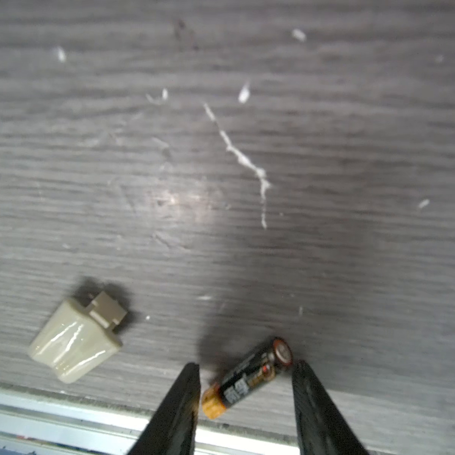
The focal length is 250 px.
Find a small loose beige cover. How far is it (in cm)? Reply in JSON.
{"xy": [75, 340], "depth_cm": 9.2}
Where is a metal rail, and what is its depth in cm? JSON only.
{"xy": [18, 410], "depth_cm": 14.2}
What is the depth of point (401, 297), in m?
0.075
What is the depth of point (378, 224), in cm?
6.6
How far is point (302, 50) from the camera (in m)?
0.052
